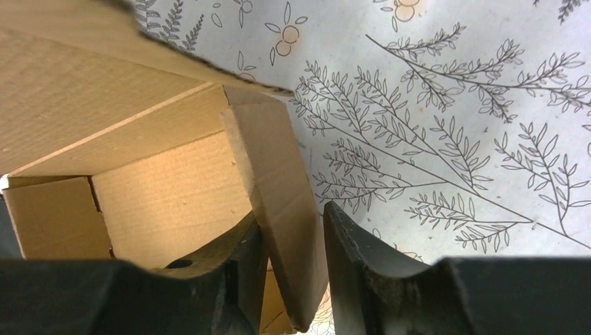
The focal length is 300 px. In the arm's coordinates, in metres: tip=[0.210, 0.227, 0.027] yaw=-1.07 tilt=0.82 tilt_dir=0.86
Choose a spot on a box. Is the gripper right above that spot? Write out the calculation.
Box: at (140, 172)
Going straight down, the gripper lands at: (311, 198)
Offset right in the picture ≈ -0.118 m
Offset up in the picture ≈ 0.011 m
Picture right, in the arm's axes = (cos(yaw), sin(yaw)) = (cos(-1.07), sin(-1.07)) = (0.480, -0.877)
Picture up, in the arm's axes = (-sin(yaw), cos(yaw)) = (0.877, 0.480)
Move = offset right × picture right + offset up × picture up = -0.118 × (0.480, -0.877) + 0.011 × (0.877, 0.480) = (-0.047, 0.109) m
New position = tip + move = (0.210, 0.227) + (-0.047, 0.109) = (0.163, 0.336) m
Length of the move = √((-0.047)² + 0.109²) = 0.119 m
Lined up (within 0.02 m)? 0.119 ≥ 0.02, so no
